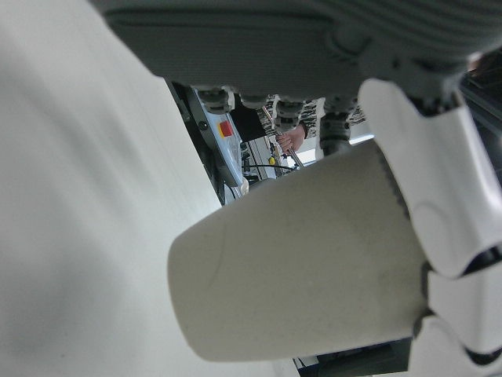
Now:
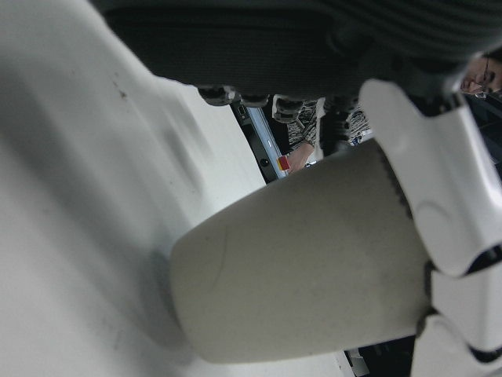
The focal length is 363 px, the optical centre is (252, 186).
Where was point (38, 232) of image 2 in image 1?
out of view
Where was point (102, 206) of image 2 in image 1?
out of view
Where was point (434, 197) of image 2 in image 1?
moved
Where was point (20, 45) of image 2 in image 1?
out of view
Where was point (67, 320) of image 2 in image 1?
out of view
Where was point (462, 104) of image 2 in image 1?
on the gripper
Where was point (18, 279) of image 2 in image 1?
out of view
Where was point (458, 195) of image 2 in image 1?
moved
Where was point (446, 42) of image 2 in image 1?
on the gripper
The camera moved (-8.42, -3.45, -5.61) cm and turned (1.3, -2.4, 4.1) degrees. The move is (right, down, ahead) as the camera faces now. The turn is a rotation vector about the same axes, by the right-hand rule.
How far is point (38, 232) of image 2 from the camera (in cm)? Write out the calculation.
Same point in image 1: out of view, so can't triangulate
Depth by eye ≈ 9.8 cm
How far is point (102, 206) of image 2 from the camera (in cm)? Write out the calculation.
Same point in image 1: out of view, so can't triangulate
Depth by eye ≈ 13.1 cm
